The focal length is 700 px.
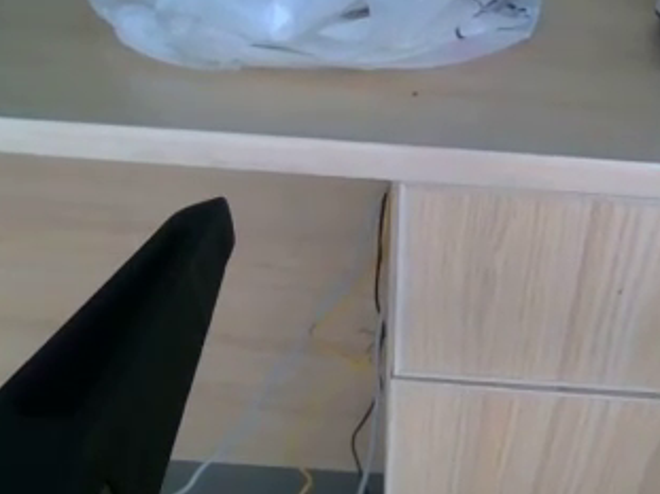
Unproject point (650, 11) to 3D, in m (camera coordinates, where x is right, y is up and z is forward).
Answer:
(0.208, 0.154, 0.419)

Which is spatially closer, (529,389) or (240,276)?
(529,389)

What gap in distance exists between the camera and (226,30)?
0.997 feet

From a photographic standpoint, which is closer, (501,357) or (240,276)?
(501,357)

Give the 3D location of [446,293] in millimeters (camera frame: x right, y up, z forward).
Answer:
(62, -25, 356)

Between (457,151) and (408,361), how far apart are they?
14.2 cm

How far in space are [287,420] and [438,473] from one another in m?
0.716

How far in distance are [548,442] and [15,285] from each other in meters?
0.874

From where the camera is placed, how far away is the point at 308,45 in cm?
31.8

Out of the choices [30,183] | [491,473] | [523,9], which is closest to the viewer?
[523,9]

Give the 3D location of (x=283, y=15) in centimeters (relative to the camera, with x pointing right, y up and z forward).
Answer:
(-1.8, 9.8, 29.9)

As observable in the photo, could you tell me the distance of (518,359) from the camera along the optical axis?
0.377 meters

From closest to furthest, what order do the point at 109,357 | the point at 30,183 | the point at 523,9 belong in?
the point at 109,357 → the point at 523,9 → the point at 30,183

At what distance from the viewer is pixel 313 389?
1.081m

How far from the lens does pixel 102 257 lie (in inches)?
39.51

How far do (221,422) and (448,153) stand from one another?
0.964 meters

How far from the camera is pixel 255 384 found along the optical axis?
1.101m

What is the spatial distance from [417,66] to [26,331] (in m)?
0.943

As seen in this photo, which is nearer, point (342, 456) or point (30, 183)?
point (30, 183)

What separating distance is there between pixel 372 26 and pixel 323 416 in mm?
889

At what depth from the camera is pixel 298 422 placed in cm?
113.9

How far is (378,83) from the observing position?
35.3 cm

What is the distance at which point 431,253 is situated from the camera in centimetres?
34.1
